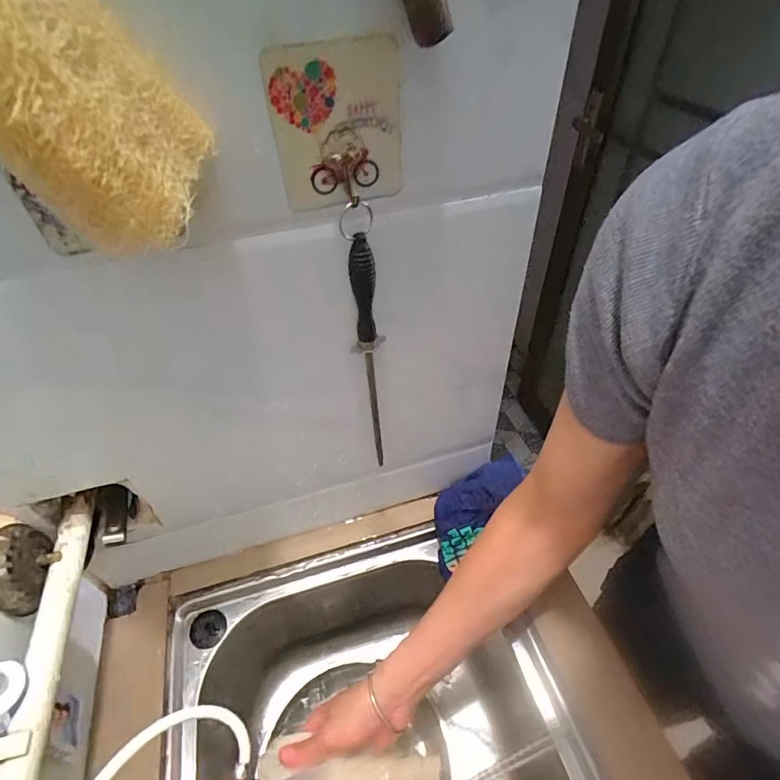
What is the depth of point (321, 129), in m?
0.262
